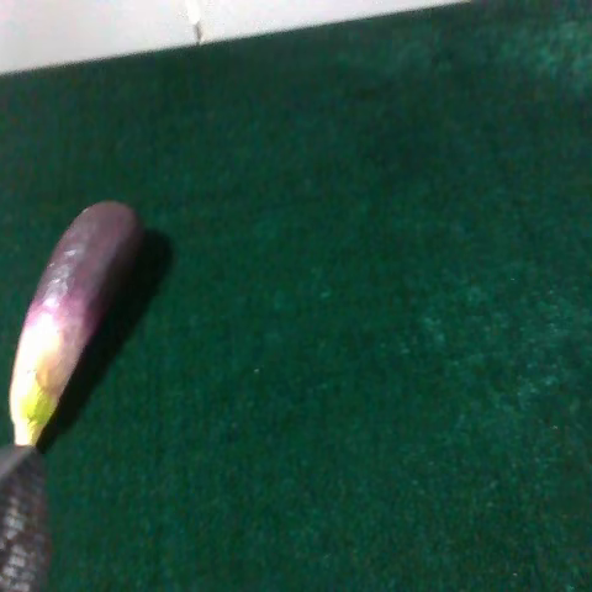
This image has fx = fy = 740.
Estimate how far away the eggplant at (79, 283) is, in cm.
45.6
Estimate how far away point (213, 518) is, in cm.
39.0
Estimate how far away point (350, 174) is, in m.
0.527
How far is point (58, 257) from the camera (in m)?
0.452
